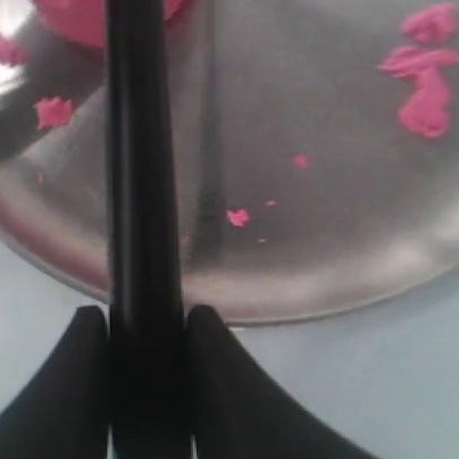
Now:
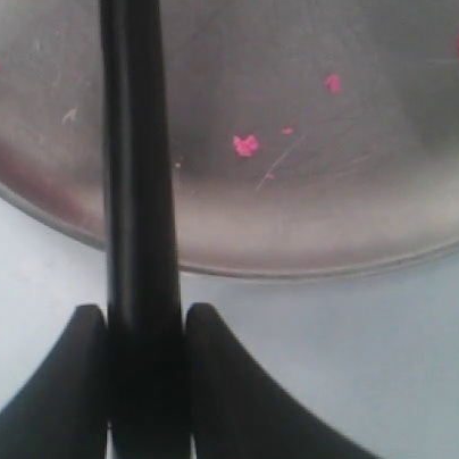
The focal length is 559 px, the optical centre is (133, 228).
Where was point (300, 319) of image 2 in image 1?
[308, 359]
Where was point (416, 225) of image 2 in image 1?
[388, 267]
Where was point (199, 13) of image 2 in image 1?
[189, 123]
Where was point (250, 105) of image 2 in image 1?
[238, 186]
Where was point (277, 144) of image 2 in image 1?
[264, 214]
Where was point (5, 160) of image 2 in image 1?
[53, 250]
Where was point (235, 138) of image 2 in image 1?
[228, 211]
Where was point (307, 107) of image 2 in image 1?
[283, 182]
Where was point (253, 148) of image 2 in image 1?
[245, 219]
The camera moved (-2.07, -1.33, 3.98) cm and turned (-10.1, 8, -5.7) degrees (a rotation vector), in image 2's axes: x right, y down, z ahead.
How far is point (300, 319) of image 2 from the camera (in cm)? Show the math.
In image 1: (308, 359)
Lens distortion: small
With the camera's turn undone = (308, 359) rotated by (10.1, -8, 5.7) degrees = (214, 268)
Disparity in x = 214 − 300 = -86 px
Pixels from centre = 214 − 133 = 81 px
Depth = (focal length × move right − pixels from centre × move ahead) ÷ disparity = (559 × (-2.07) − 81 × 3.98) ÷ (-86) = (-1157.13 − 322.38) ÷ (-86) = -1479.51 ÷ (-86) = 17.2 cm
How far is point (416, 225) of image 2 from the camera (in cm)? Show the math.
In image 1: (388, 267)
Lens distortion: small
With the camera's turn undone = (388, 267) rotated by (10.1, -8, 5.7) degrees = (299, 189)
Disparity in x = 299 − 416 = -117 px
Pixels from centre = 299 − 133 = 166 px
Depth = (focal length × move right − pixels from centre × move ahead) ÷ disparity = (559 × (-2.07) − 166 × 3.98) ÷ (-117) = (-1157.13 − 660.68) ÷ (-117) = -1817.81 ÷ (-117) = 15.5 cm
